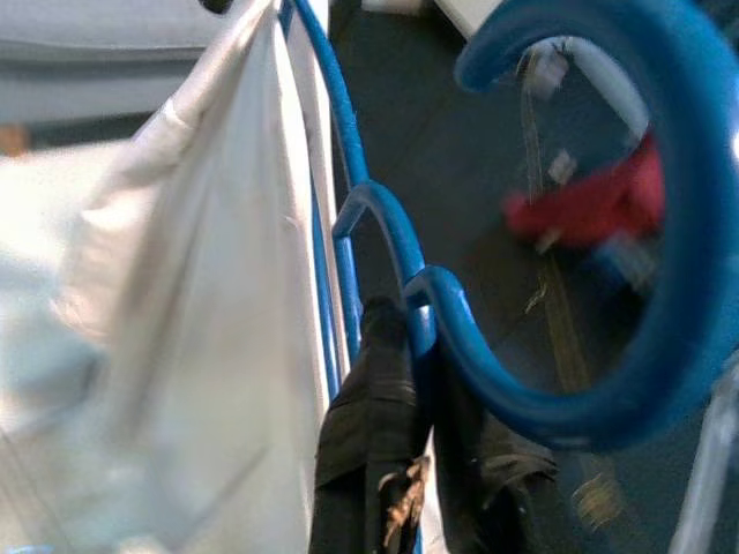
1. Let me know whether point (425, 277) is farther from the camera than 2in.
Yes
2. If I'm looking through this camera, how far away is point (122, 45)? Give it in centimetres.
67.6cm from the camera.
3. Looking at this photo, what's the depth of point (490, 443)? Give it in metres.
I'd say 0.064m.
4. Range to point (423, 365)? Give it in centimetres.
The camera is 7.4cm from point (423, 365).
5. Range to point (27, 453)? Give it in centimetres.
Estimated at 65.8cm.
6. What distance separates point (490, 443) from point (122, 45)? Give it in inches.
Close to 31.6in.
